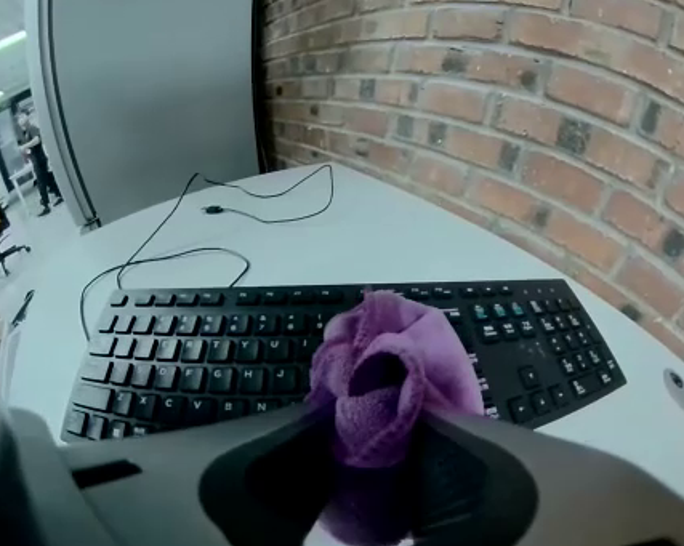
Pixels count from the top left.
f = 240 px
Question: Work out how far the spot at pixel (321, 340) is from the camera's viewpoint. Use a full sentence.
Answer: The camera is separated from the spot at pixel (321, 340) by 15.2 cm.

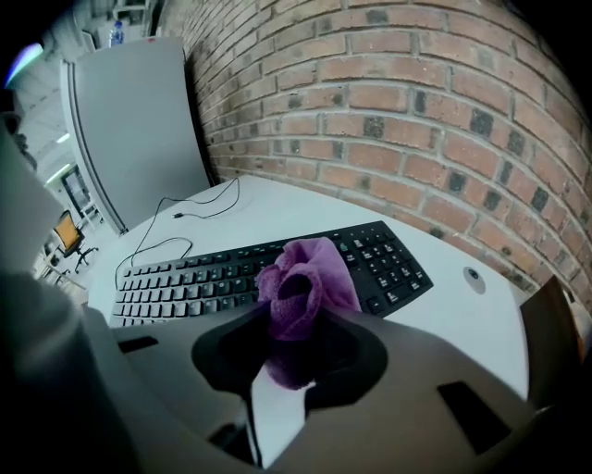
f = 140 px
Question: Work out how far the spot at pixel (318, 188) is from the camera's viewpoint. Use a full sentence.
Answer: The camera is separated from the spot at pixel (318, 188) by 37.1 cm.

